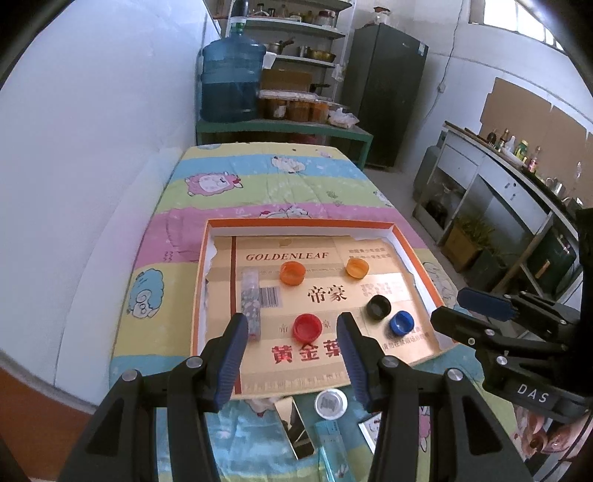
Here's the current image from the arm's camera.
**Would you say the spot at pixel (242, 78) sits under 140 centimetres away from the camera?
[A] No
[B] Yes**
B

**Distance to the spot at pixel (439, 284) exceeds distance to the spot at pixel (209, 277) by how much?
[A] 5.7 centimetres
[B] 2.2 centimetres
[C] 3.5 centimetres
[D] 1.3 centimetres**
A

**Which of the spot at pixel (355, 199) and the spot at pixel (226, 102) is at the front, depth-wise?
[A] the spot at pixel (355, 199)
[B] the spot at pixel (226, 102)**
A

